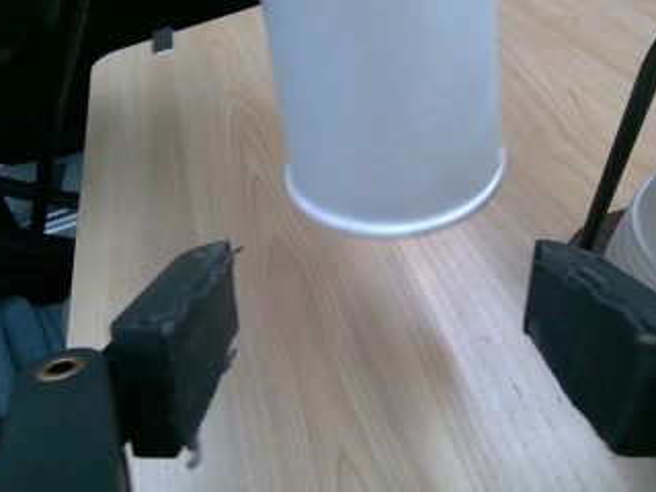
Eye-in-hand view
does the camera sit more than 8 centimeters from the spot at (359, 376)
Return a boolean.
True
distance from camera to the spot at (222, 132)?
34.2 centimeters
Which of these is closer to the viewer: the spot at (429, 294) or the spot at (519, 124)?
The spot at (429, 294)
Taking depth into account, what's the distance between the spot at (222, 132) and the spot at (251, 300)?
15.7 centimeters
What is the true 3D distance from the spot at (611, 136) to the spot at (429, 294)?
16.1 centimeters
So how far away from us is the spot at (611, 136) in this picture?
26.8 centimeters
